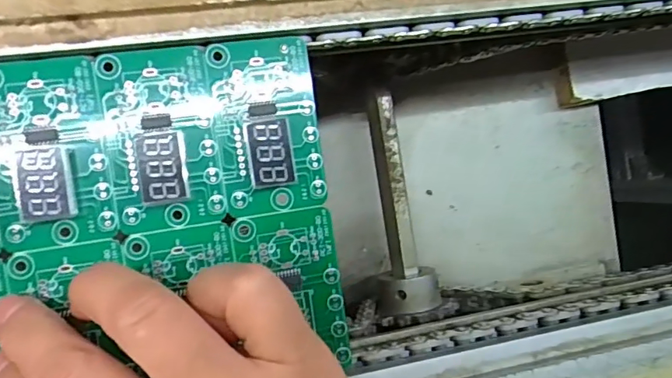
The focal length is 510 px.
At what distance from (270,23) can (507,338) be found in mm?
150

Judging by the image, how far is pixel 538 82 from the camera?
32.3cm

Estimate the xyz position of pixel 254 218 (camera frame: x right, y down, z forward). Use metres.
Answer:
(-0.029, 0.010, 0.182)

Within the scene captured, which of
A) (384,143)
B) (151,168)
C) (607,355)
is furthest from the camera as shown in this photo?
(384,143)

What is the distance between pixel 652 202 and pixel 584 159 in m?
0.75

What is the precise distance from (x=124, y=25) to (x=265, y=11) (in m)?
0.05

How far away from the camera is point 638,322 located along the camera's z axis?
0.679ft

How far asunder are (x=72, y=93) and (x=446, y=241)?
21.8 centimetres

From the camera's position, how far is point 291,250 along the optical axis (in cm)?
18.4

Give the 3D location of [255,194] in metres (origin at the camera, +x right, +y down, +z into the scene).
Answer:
(-0.029, 0.002, 0.182)

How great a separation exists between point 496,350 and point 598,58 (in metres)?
0.22

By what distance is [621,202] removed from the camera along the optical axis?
1.03 m

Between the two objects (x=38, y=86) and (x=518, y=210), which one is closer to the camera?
(x=38, y=86)

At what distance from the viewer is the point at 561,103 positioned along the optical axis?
0.32 metres

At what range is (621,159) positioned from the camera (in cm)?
103.7

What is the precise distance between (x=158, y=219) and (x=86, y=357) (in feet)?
0.18

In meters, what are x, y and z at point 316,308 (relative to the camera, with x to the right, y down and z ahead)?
(-0.007, 0.044, 0.186)

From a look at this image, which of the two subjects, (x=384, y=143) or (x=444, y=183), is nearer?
(x=384, y=143)

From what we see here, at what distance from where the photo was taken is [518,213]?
32.4 centimetres

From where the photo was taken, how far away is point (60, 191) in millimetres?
163

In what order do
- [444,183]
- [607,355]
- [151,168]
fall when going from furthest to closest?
[444,183], [607,355], [151,168]

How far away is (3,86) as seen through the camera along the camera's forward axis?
167 mm

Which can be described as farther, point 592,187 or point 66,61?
point 592,187
